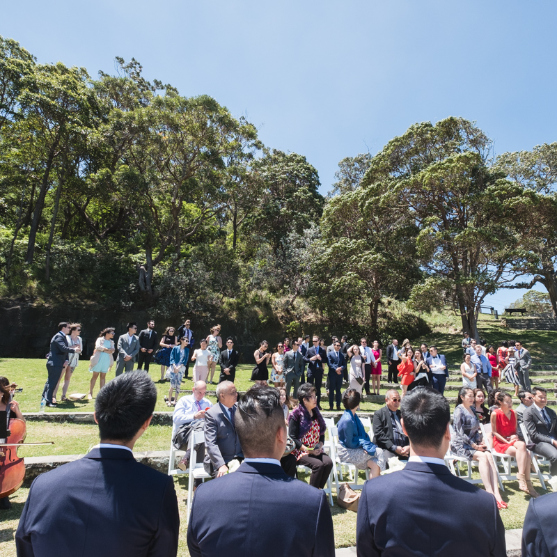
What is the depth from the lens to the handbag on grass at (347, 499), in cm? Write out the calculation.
Opposite edges: (347, 483), (347, 509)
True span parallel to the image plane ≈ 31.4 cm
Span in the image = 509 - 483 = 26 px
Focal length ≈ 390 px
Depth = focal length · true span / span in the image = 390 · 31.4 / 26 = 471.0 cm
